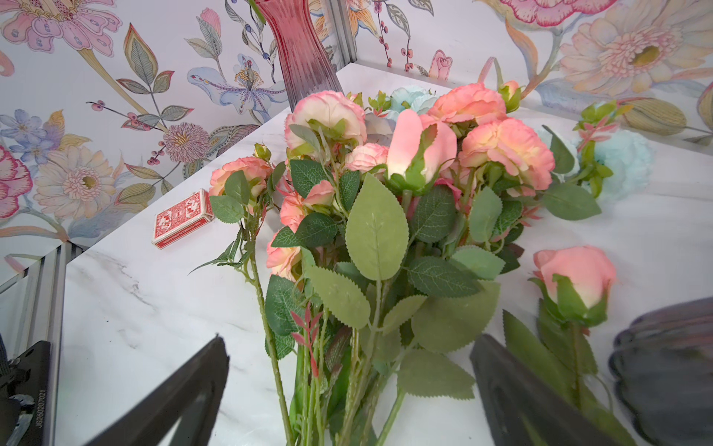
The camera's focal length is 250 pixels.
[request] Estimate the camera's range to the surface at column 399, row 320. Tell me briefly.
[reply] Looks like 173 mm.
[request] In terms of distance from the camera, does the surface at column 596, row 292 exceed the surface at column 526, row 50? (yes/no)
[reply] No
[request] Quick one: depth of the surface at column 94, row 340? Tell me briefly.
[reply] 333 mm from the camera.
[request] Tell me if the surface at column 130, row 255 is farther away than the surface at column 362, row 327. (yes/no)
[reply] Yes
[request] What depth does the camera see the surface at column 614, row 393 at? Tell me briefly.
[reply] Around 181 mm.
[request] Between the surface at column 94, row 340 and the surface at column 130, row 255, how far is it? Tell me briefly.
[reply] Approximately 125 mm.
